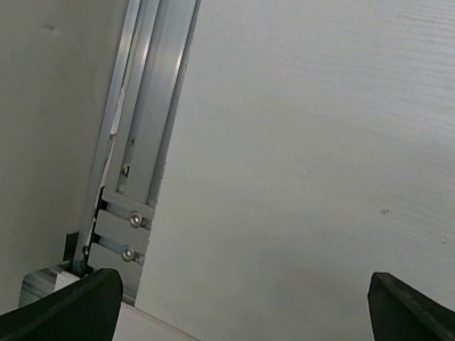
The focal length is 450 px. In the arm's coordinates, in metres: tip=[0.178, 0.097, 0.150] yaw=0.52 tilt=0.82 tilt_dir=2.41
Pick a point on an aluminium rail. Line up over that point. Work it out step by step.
Aluminium rail: at (159, 89)
Where the gripper would land: (324, 231)
Offset right in the picture ~ -0.127 m
Offset up in the picture ~ 0.098 m
Picture right, in the arm's axes = (cos(yaw), sin(yaw)) = (cos(0.52), sin(0.52)) = (0.868, 0.497)
Picture up, in the arm's axes = (-sin(yaw), cos(yaw)) = (-0.497, 0.868)
Move = offset right * picture right + offset up * picture up = -0.127 * (0.868, 0.497) + 0.098 * (-0.497, 0.868) = (-0.159, 0.022) m
Target = tip + move = (0.178, 0.097) + (-0.159, 0.022) = (0.019, 0.119) m
Distance to move = sqrt((-0.159)**2 + 0.022**2) = 0.161 m
Lined up already (within 0.02 m)? 0.161 >= 0.02, so no
